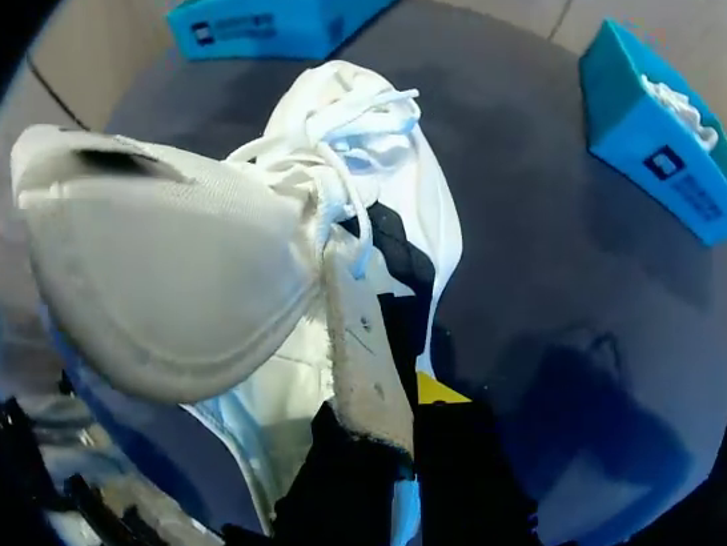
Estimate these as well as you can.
### I want to know how far the surface at (511, 107) is from the surface at (498, 59). (Unit: inches)
Somewhere around 5.0 in.

### distance from the surface at (212, 446) to the surface at (579, 308)? (Unit: inches)
Just about 16.7 in.

### How much distance separates the camera from the surface at (498, 59)? (Unit: inches)
The camera is 12.5 in from the surface at (498, 59).

### Of the surface at (517, 448) and the surface at (527, 53), which sits deeper in the scene?
The surface at (527, 53).

### Which one is more in the foreground, the surface at (511, 107) or the surface at (579, 308)?
Going with the surface at (579, 308).

